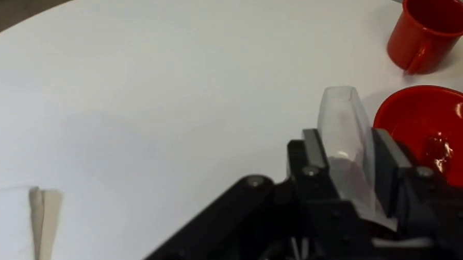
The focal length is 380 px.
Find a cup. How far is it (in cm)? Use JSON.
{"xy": [416, 35], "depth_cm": 46.7}
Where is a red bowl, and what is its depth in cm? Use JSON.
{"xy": [460, 139], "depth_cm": 43.2}
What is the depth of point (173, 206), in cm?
39.0
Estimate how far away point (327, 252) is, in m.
0.085
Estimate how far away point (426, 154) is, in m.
0.422
